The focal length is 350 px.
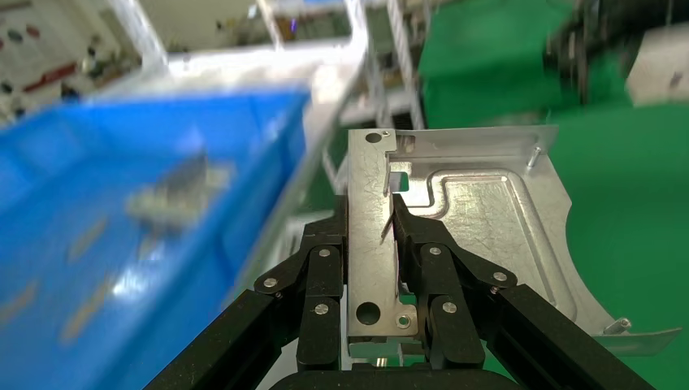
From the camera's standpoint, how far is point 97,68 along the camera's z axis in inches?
146.14

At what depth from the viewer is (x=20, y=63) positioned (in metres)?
3.51

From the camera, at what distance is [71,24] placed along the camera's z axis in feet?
12.35

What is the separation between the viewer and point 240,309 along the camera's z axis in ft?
0.32

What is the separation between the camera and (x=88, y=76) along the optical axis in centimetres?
370.5
